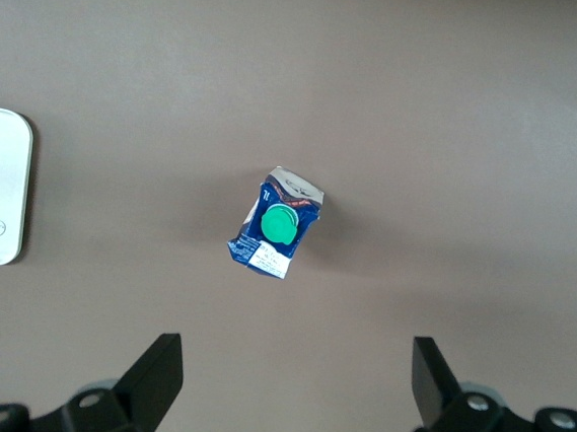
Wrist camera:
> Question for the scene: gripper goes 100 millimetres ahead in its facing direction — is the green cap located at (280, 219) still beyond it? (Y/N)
Y
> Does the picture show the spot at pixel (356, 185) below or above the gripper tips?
above
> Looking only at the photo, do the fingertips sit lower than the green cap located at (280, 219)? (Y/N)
Y
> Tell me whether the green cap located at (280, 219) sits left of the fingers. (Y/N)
Y
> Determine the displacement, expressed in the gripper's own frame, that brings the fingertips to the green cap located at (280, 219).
left 29 millimetres, up 24 millimetres, forward 190 millimetres
